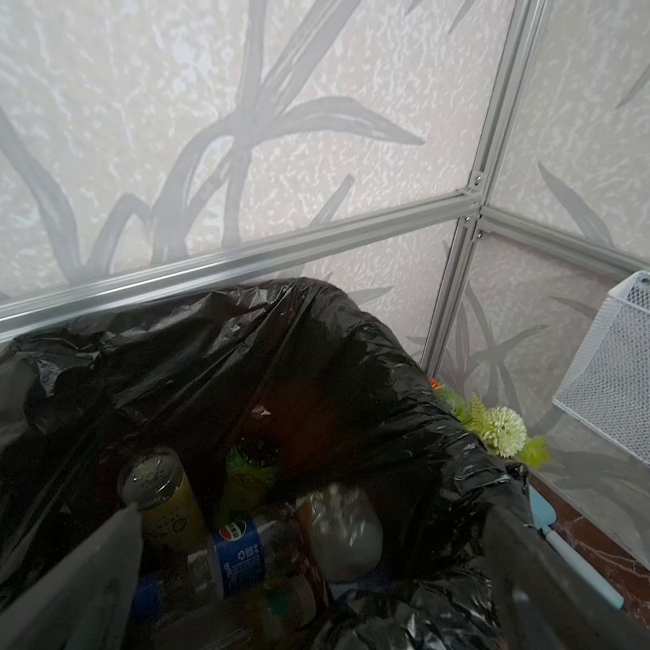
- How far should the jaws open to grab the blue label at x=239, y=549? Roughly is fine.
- 4 centimeters
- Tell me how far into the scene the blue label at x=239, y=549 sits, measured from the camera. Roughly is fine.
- 33 centimeters
